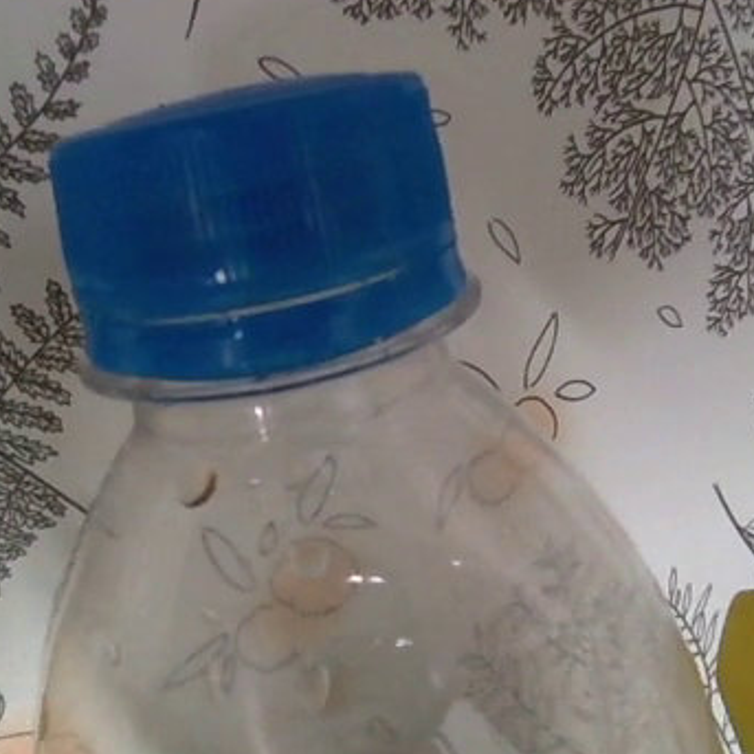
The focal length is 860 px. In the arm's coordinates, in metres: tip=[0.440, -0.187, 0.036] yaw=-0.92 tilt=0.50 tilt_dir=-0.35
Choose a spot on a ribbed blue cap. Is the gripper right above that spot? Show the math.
Ribbed blue cap: at (260, 231)
Going straight down, the gripper lands at: (255, 566)
Error right in the picture ≈ -0.016 m
Error up in the picture ≈ 0.047 m
Picture right, in the arm's axes = (cos(yaw), sin(yaw)) = (cos(-0.92), sin(-0.92)) = (0.606, -0.796)
Picture up, in the arm's axes = (-sin(yaw), cos(yaw)) = (0.796, 0.606)
Move = error right × picture right + error up × picture up = -0.016 × (0.606, -0.796) + 0.047 × (0.796, 0.606) = (0.028, 0.041) m
Target = tip + move = (0.440, -0.187) + (0.028, 0.041) = (0.468, -0.146) m
Length of the move = √(0.028² + 0.041²) = 0.050 m
Lined up (within 0.02 m)? 0.050 ≥ 0.02, so no
